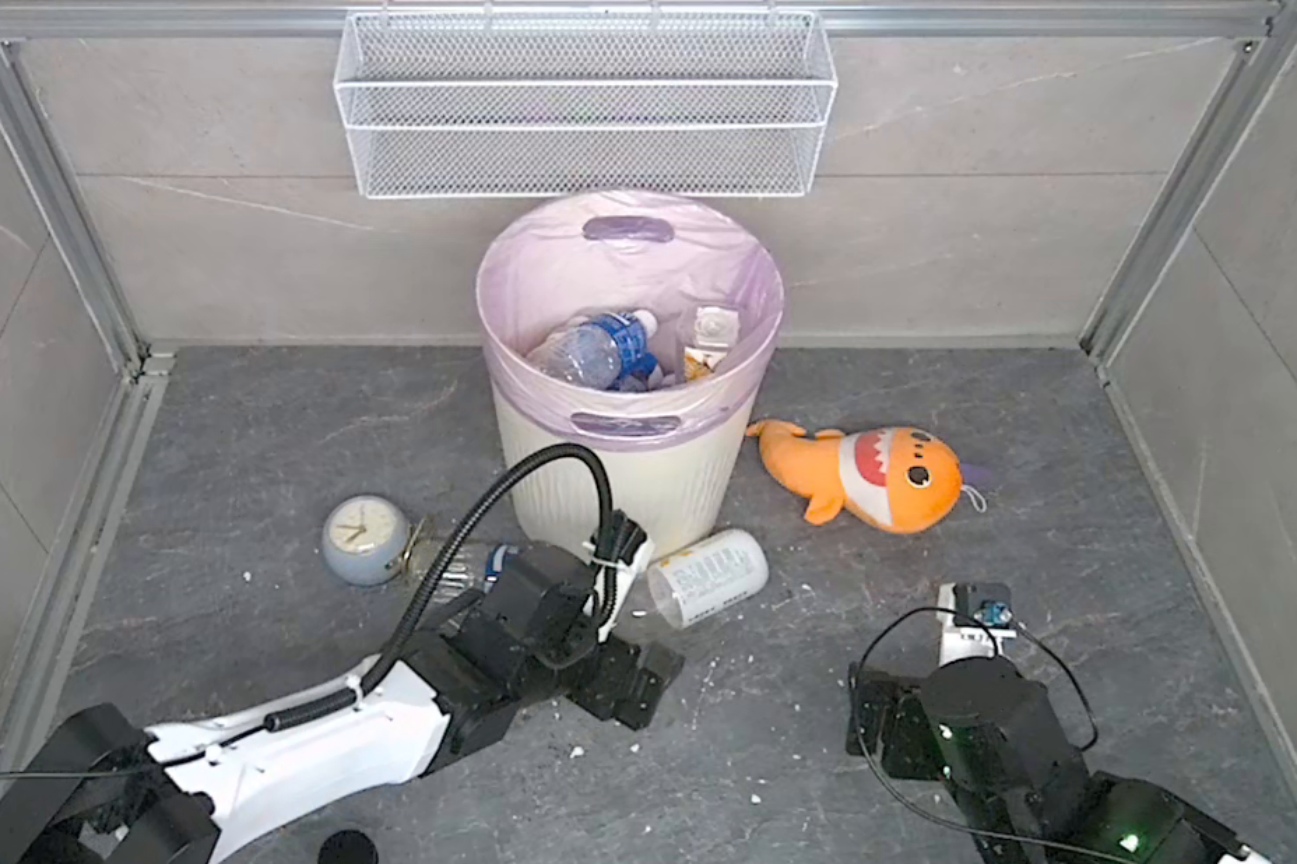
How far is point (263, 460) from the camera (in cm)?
112.2
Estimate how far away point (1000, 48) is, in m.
0.972
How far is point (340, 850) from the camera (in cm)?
75.8
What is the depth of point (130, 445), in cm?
117.3
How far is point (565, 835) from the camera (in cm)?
86.9
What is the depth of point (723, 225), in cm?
92.0
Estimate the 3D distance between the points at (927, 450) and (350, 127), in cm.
63.2
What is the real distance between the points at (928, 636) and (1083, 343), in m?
0.502
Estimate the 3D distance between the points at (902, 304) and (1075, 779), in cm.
72.1
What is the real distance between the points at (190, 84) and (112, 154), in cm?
13.6
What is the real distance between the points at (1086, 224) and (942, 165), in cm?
19.8
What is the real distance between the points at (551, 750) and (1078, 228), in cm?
80.7
